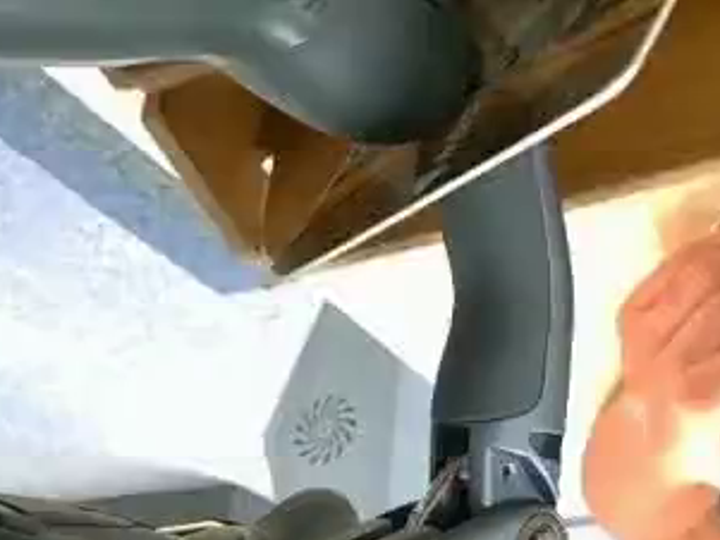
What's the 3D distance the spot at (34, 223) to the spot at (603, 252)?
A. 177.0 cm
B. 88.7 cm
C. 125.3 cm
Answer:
A
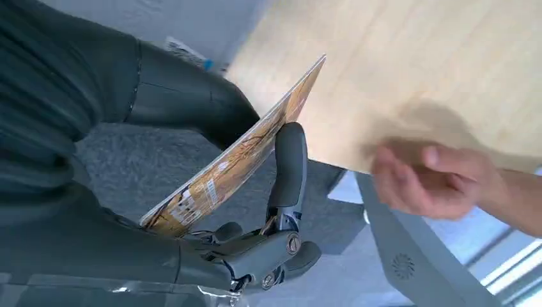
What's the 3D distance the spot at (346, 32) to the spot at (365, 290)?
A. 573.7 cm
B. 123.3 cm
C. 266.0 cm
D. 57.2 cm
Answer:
C
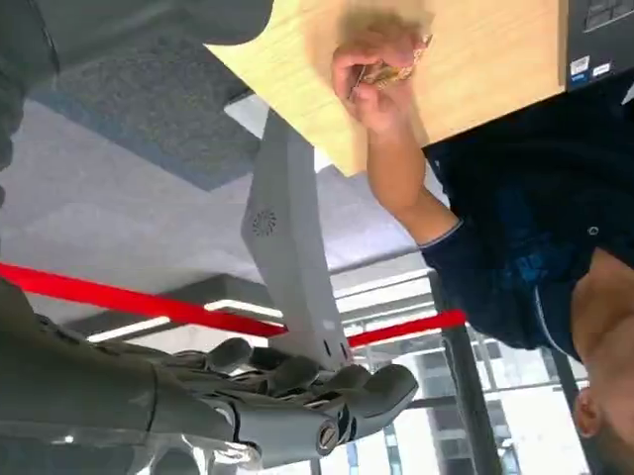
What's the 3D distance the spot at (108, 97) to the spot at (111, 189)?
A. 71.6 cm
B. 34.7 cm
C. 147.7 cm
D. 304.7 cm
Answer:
A
